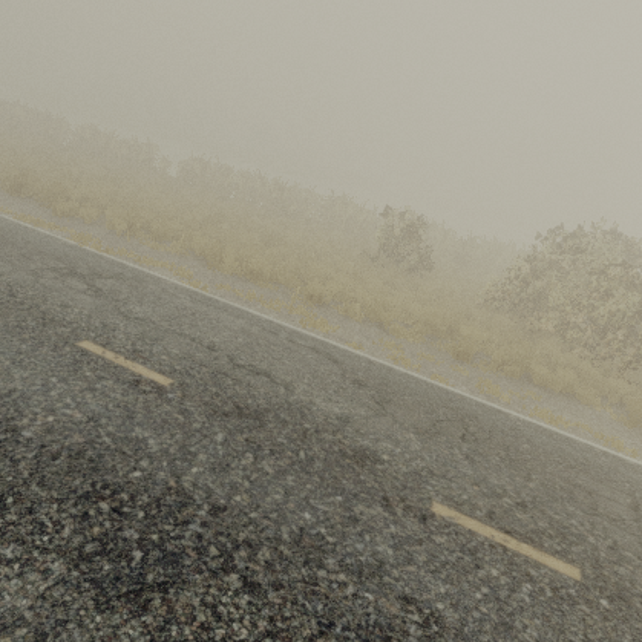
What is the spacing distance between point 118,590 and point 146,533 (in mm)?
520

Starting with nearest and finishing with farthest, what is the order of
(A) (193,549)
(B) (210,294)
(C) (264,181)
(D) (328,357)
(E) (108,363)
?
(A) (193,549) → (E) (108,363) → (D) (328,357) → (B) (210,294) → (C) (264,181)

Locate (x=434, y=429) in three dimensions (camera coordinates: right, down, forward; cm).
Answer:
(161, 151, 695)

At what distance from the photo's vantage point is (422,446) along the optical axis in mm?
6417

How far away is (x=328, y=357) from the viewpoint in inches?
336

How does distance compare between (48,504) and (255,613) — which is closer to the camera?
(255,613)

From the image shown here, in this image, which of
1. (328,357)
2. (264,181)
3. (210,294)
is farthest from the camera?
(264,181)

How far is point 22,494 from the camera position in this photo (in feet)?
14.1

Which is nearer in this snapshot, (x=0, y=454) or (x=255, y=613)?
(x=255, y=613)

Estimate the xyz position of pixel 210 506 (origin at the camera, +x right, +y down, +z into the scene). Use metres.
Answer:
(-0.99, 1.67, 4.61)

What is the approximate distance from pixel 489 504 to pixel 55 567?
4.25 m

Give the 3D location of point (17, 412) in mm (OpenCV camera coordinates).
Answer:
(-3087, 919, 5186)

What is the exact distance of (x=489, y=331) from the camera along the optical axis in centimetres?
1206

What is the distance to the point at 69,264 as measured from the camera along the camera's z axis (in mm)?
9699

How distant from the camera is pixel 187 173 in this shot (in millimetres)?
24196

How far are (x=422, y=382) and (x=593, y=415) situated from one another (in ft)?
12.4

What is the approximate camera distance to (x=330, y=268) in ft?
46.6

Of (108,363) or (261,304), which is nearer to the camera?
(108,363)

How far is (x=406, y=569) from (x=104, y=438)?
10.4 feet

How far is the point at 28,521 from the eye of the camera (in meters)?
4.06

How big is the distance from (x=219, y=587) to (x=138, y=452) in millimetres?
1712

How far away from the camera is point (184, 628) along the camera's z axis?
3.56 metres

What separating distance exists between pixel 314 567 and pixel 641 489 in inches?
206
